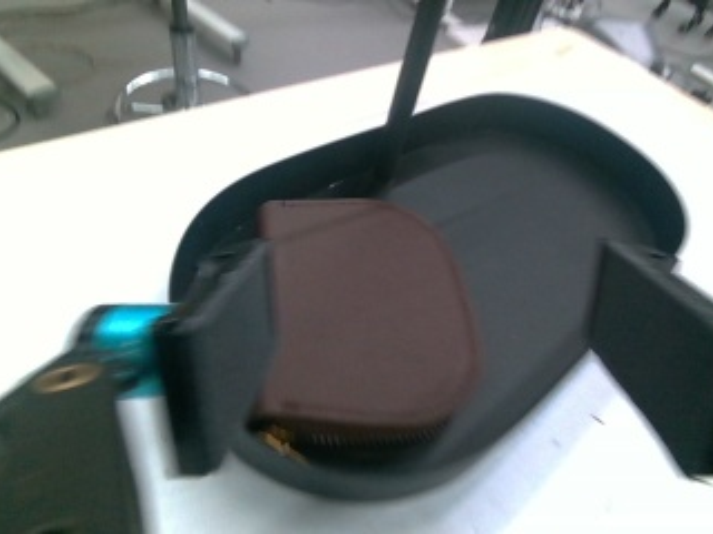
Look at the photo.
1. From the camera's point of view, how much farther is the black oval metal tray @ column 631, row 190 than the brown leather zip pouch @ column 364, row 323? I need it in millimeters. Number only.
121
2. Measured from the camera, is the surface at column 137, row 56 farther than the surface at column 315, row 123? Write 1 for yes and 0 for no.
1
3. How much farther from the viewer is the surface at column 593, row 92 than the surface at column 489, row 250? I need it in millimeters. Number only.
162
4. Roughly how far is the brown leather zip pouch @ column 364, row 323 from the surface at column 489, row 250 in the actual scene? I need it in millimeters. Number only.
110
5. Which is the far one, the surface at column 150, row 236 or the surface at column 444, row 443?
surface at column 150, row 236
